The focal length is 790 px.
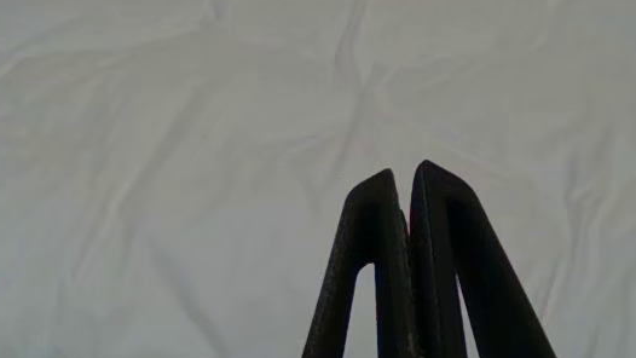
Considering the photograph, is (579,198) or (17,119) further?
(17,119)

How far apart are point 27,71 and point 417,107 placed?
1.021ft

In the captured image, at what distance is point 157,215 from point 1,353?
122 millimetres

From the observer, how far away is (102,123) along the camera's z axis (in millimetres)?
571

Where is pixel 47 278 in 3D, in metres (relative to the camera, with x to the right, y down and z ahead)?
(-0.162, 0.060, 0.468)

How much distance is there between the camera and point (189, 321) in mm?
445

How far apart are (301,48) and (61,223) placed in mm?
250

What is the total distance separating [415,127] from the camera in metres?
0.56

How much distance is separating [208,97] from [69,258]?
0.17 m

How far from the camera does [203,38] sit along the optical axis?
2.181 feet

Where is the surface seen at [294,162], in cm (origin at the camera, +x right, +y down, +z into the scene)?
(-1.6, -1.0, 52.6)

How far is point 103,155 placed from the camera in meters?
0.54

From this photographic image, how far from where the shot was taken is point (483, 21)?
671mm

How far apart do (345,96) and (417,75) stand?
0.06m

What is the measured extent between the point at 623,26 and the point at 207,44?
0.35 m

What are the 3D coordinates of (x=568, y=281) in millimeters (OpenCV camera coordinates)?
(146, 60, 448)

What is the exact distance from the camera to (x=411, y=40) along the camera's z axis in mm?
650

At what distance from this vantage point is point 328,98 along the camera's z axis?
58.6cm

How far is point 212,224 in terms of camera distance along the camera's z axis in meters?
0.49
